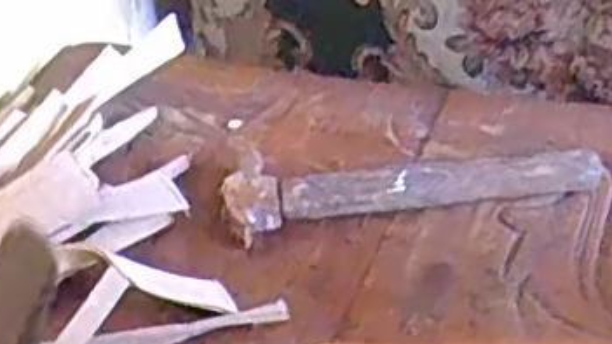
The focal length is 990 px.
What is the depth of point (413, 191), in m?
0.55
